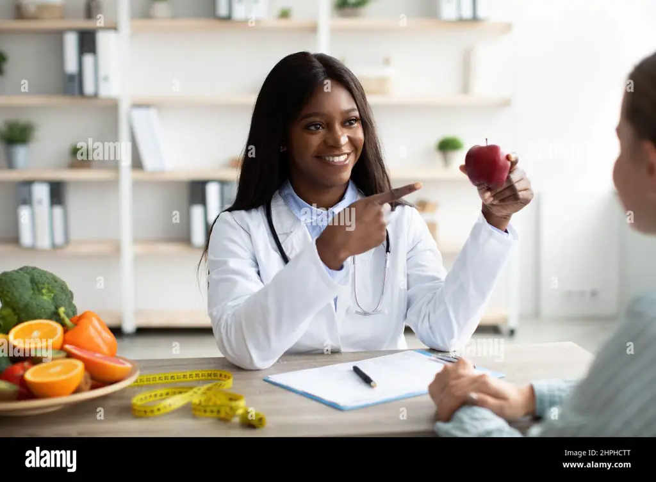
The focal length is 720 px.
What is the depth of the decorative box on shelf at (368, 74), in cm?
405.5
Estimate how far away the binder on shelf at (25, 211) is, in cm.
399.4
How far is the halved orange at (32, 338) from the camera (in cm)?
115.1
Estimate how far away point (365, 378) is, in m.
1.192
